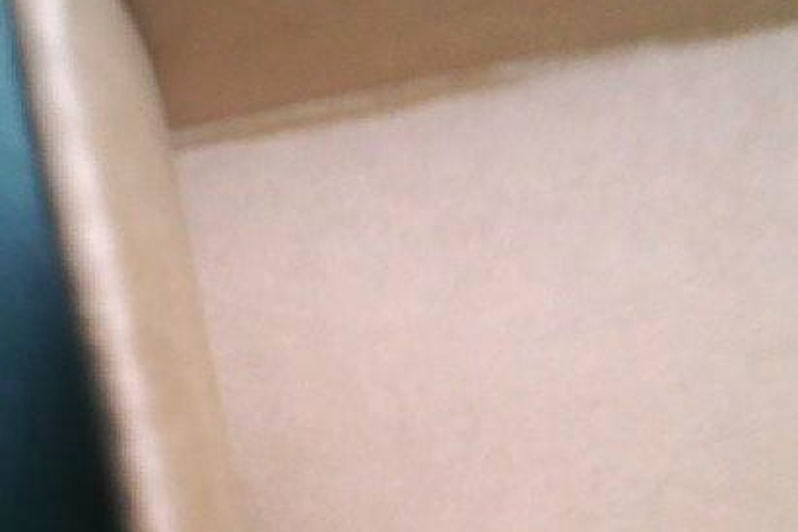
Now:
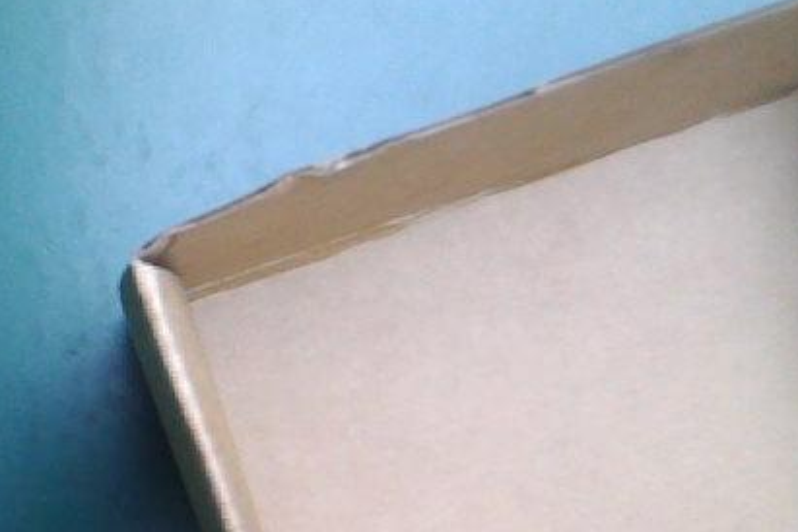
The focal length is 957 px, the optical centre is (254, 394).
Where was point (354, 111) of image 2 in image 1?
out of view
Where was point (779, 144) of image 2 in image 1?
out of view
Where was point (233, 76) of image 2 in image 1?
out of view
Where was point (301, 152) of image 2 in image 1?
out of view
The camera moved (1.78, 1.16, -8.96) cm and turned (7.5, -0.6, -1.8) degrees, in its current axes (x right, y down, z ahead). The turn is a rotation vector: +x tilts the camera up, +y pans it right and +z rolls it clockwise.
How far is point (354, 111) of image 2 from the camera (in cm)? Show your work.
Match in image 1: out of view, so can't triangulate
Depth ≈ 24.7 cm
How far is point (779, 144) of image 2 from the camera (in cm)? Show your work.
Match in image 1: out of view, so can't triangulate
Depth ≈ 26.1 cm
